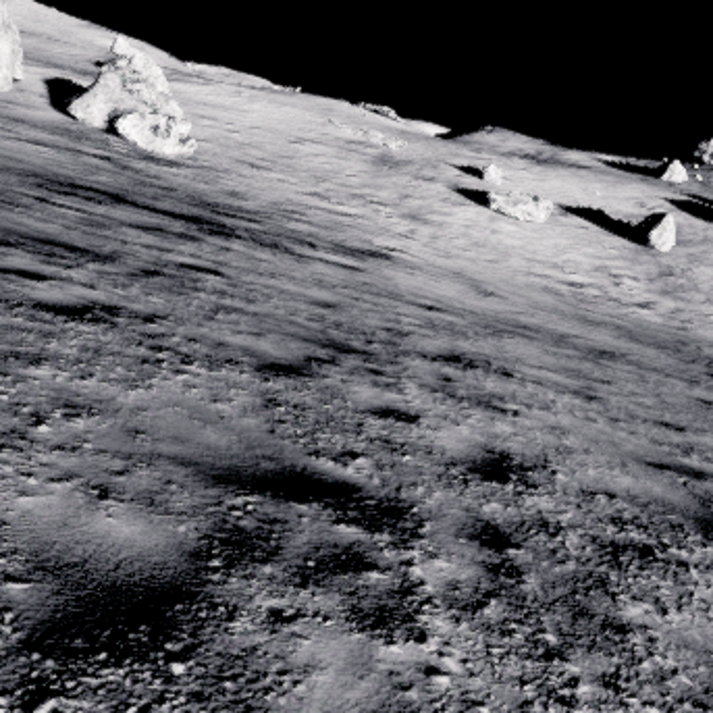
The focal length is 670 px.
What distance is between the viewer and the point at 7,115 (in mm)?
20695

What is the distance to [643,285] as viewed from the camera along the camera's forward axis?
34.9 metres

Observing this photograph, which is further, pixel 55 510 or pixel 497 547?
pixel 497 547

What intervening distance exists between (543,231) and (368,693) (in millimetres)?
37123

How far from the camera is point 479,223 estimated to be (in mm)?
35708

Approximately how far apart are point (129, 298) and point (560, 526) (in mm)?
4741

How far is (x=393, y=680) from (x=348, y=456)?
227cm

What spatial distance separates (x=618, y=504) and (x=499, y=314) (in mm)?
10839

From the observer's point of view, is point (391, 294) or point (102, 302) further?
point (391, 294)

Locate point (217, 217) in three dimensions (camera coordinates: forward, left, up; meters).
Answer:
(16.75, 3.67, 3.67)

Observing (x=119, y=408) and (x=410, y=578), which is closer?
(x=410, y=578)

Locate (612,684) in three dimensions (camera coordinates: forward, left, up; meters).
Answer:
(3.80, -1.19, -1.53)

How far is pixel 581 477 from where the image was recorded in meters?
6.97

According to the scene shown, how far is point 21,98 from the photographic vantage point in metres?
25.1

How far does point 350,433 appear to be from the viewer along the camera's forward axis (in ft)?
19.0

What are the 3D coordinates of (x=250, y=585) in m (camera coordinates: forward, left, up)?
(3.32, 0.52, -1.04)

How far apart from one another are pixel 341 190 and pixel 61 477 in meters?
29.9

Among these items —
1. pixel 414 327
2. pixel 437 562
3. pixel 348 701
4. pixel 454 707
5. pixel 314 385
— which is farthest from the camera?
pixel 414 327

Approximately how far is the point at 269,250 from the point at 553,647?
461 inches

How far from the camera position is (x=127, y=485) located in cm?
368

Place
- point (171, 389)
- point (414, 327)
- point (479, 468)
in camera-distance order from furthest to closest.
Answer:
point (414, 327) → point (479, 468) → point (171, 389)

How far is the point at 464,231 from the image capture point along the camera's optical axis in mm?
33724

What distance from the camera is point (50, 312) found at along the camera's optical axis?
584 cm
